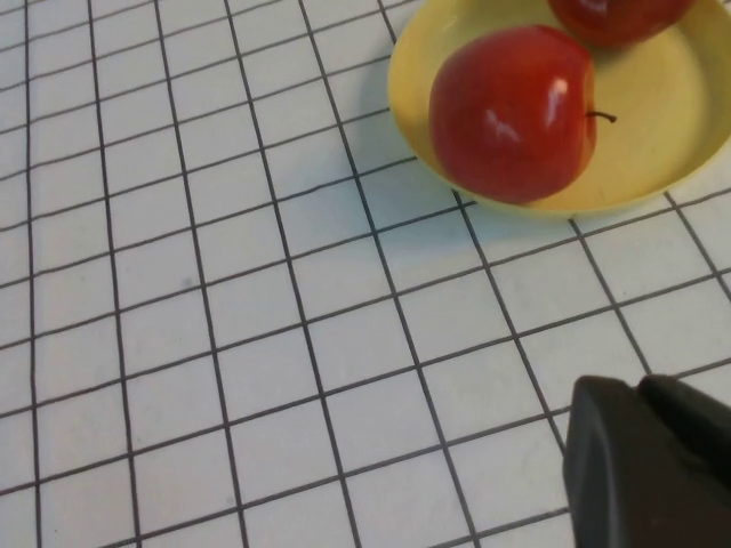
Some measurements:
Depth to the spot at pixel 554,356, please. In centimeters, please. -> 31.0 centimeters from the camera.
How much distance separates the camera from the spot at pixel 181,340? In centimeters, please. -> The depth is 35.4 centimeters.
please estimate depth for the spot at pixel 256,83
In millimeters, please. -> Around 428 millimeters.
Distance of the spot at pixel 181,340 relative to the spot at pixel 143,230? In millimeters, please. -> Roughly 78 millimeters.
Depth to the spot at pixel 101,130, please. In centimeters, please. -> Somewhere near 43.6 centimeters.
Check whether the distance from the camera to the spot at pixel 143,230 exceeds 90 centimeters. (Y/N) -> N
